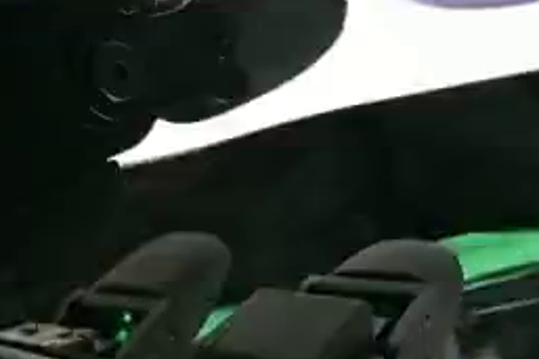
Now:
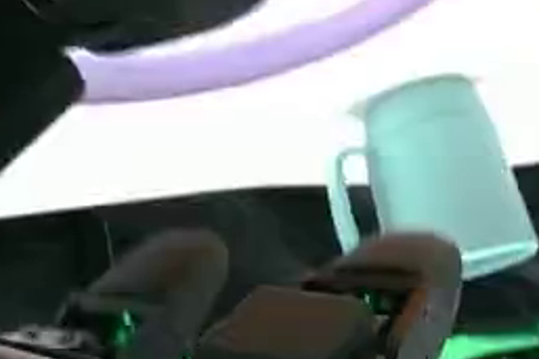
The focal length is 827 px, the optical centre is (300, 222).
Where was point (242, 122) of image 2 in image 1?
out of view
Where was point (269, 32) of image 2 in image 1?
out of view
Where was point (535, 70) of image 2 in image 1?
out of view
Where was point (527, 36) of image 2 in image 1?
out of view
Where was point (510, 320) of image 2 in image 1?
out of view
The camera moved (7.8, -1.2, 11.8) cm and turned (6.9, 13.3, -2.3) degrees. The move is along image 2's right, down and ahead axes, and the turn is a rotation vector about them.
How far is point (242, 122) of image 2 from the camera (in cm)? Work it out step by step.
Same point in image 1: out of view, so can't triangulate
Depth ~ 42.5 cm
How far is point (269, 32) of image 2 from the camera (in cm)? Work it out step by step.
Same point in image 1: out of view, so can't triangulate
Depth ~ 29.4 cm
